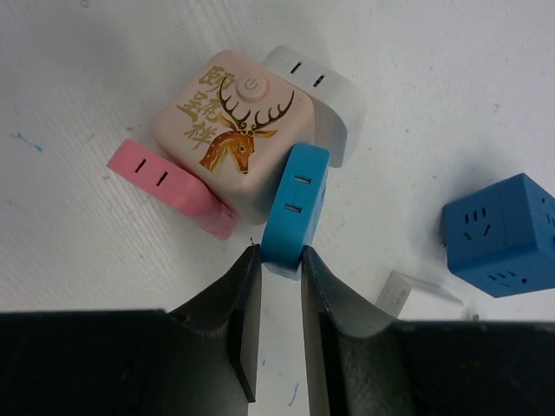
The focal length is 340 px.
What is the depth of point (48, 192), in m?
0.193
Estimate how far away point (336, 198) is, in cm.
24.1
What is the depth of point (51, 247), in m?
0.202
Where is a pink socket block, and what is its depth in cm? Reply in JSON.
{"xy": [135, 162], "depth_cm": 14.1}
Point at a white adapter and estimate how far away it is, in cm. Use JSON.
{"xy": [340, 104], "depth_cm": 15.2}
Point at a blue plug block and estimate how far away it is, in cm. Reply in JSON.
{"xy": [499, 229], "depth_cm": 21.6}
